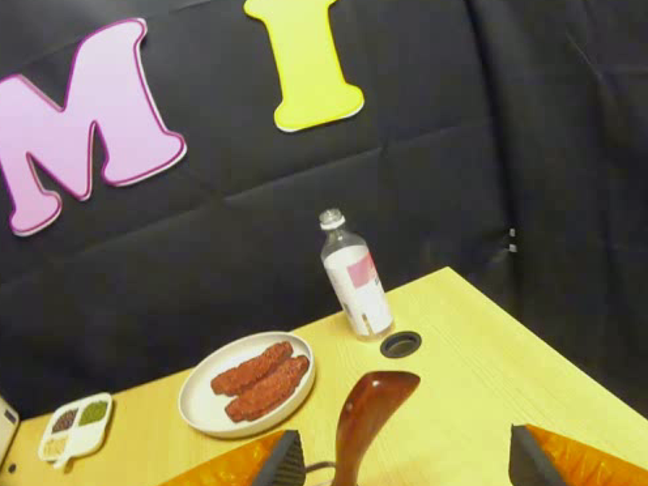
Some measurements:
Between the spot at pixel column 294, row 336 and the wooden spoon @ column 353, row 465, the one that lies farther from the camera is the spot at pixel column 294, row 336.
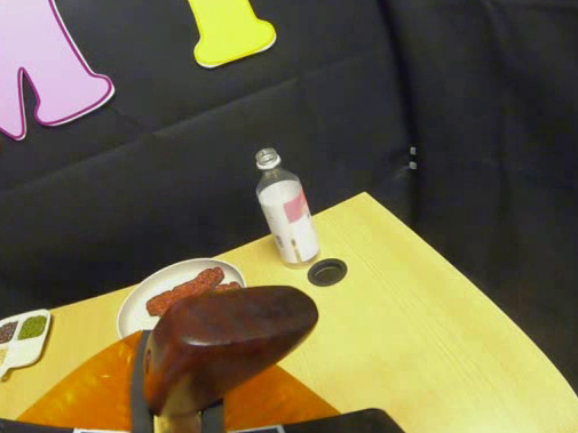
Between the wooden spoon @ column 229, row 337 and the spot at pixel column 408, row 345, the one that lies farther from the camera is the spot at pixel column 408, row 345.
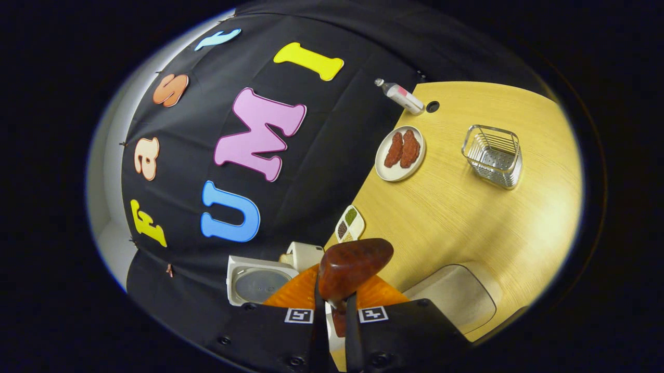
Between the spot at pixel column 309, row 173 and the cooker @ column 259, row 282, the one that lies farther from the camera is the spot at pixel column 309, row 173.
